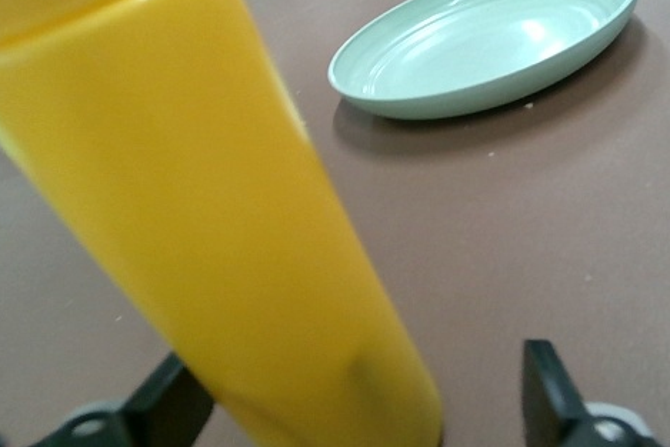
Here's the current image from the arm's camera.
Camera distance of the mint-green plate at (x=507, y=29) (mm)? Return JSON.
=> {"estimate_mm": 367}
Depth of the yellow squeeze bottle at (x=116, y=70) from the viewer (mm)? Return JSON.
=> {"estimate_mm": 78}
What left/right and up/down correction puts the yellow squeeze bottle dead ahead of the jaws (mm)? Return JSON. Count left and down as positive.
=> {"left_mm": 32, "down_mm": -81}
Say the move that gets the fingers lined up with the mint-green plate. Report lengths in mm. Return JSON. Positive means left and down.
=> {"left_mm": -77, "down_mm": -117}
